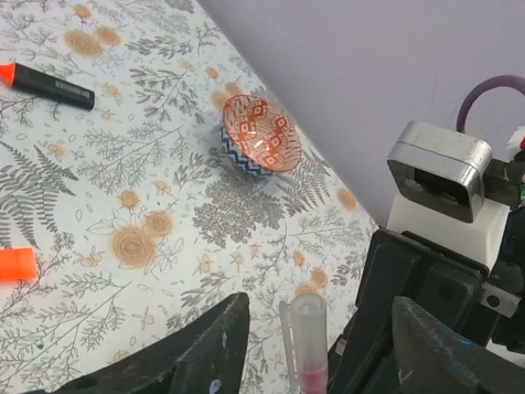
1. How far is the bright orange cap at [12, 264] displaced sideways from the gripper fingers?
left: 25.0cm
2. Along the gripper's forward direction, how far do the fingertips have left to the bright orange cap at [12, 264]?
approx. 13.0cm
